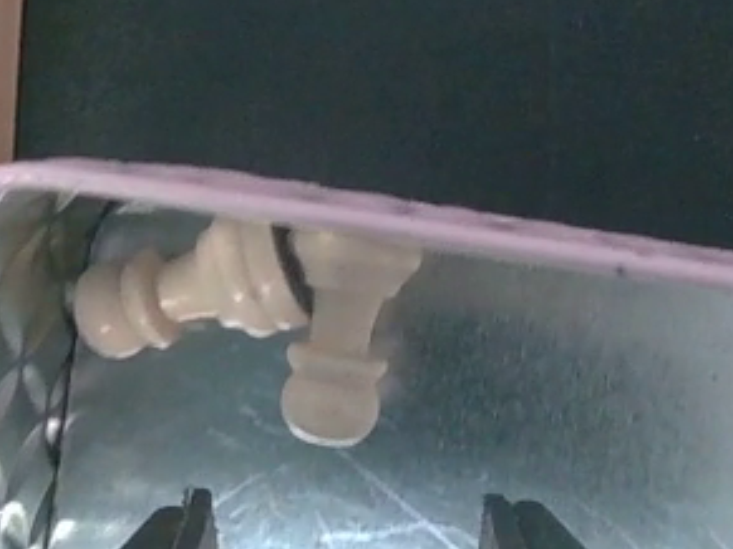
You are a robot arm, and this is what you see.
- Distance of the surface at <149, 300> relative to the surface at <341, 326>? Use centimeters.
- 2.3 cm
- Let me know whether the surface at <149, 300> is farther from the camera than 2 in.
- yes
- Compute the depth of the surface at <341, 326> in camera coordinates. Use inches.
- 4.4 in
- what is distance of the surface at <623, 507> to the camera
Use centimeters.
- 12.2 cm
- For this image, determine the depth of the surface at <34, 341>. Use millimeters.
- 114 mm
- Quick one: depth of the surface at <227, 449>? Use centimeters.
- 12.7 cm
